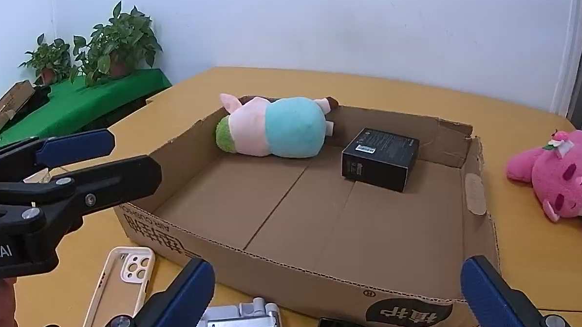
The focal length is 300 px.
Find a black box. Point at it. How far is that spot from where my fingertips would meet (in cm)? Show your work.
Where the fingertips would meet: at (338, 252), depth ≈ 12.9 cm
Black box: at (377, 157), depth ≈ 42.3 cm
Forward = object depth - fingertip depth = 42.3 - 12.9 = 29.4 cm
Right of the fingertips ≈ 5.8 cm
Down from the fingertips ≈ -5.5 cm
Total distance = √(forward² + right² + down²) = √(29.4² + 5.8² + (-5.5)²) = 30.5 cm
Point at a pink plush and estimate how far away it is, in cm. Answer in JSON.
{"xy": [569, 172], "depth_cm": 33.9}
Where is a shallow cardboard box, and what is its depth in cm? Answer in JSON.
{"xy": [299, 236], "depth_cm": 35.6}
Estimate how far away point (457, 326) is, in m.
0.210
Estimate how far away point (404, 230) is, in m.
0.366
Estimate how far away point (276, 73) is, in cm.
96.6
